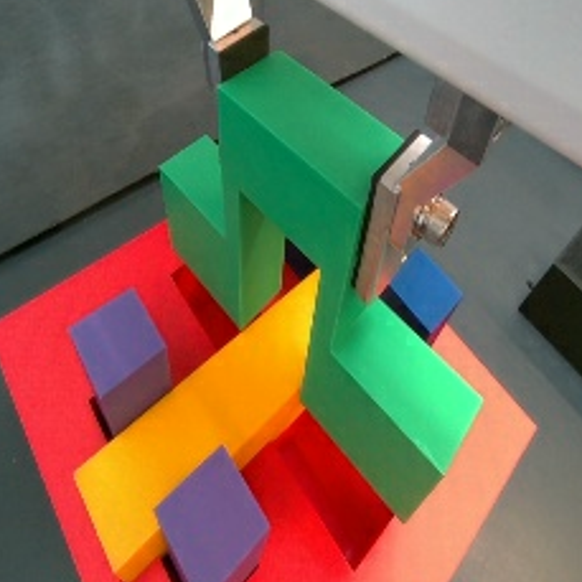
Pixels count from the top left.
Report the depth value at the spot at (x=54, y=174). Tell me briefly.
311 millimeters or so.

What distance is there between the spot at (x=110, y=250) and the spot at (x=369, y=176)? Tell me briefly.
264 millimeters

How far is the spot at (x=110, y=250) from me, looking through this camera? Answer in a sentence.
It's roughly 320 millimeters from the lens.

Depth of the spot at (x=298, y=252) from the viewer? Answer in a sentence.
Its depth is about 262 millimeters.

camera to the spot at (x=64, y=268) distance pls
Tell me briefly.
306 millimeters.

